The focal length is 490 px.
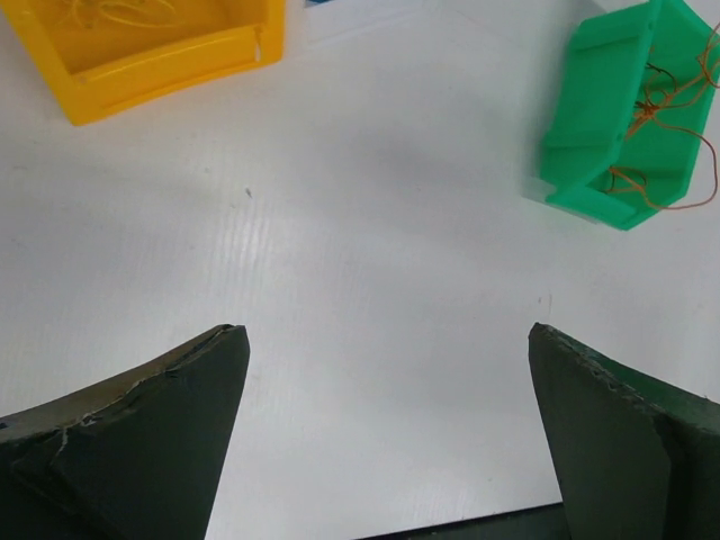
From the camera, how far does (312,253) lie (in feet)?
1.16

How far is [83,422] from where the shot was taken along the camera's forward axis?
0.253ft

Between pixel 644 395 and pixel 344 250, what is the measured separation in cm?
28.9

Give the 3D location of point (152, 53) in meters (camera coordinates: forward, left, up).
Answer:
(0.249, 0.102, 0.107)

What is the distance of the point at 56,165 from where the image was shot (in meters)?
0.28

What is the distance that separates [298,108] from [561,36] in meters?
0.26

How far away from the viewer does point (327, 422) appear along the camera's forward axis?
0.38m

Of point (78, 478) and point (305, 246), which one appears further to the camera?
point (305, 246)

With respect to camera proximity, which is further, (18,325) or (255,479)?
(255,479)

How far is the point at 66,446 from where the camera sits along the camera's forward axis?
7.0cm

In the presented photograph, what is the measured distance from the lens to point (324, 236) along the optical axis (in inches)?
13.96

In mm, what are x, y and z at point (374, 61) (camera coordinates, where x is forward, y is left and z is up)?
(348, -11, 148)

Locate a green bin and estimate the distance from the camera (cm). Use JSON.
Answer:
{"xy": [583, 102], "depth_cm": 40.5}

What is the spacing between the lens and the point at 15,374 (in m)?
0.28

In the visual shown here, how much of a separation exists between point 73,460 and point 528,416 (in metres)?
0.49

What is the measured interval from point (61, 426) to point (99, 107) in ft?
0.75

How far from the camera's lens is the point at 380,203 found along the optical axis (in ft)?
1.22

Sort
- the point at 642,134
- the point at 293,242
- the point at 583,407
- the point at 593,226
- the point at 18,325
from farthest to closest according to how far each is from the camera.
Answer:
1. the point at 593,226
2. the point at 642,134
3. the point at 293,242
4. the point at 18,325
5. the point at 583,407
